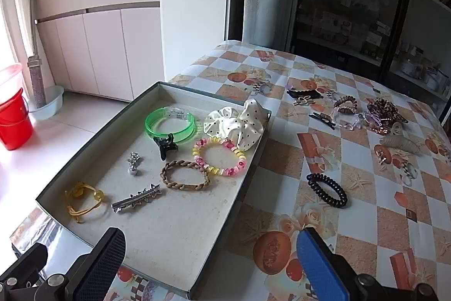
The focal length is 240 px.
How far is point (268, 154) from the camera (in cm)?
34.4
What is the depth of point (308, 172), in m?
0.322
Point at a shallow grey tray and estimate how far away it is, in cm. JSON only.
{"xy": [190, 225], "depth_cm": 25.8}
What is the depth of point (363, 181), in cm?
31.0
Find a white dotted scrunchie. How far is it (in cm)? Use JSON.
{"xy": [239, 125], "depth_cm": 31.9}
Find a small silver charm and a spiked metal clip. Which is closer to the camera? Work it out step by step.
Small silver charm: at (134, 162), depth ≈ 31.0 cm
Spiked metal clip: at (136, 198), depth ≈ 26.8 cm
Comparison: 26.8 < 31.0
Answer: spiked metal clip
